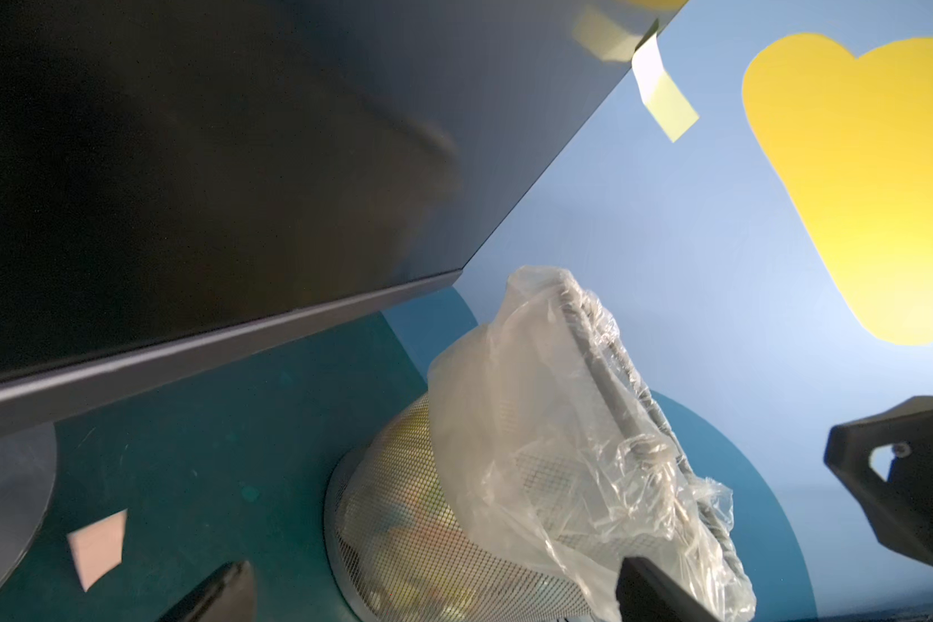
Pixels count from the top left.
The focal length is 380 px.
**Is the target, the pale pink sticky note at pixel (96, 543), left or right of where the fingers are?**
Going by the photo, left.

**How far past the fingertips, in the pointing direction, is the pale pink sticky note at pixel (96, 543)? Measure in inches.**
3.1 in more.

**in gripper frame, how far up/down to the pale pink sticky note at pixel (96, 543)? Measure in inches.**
Move 4.0 in down.

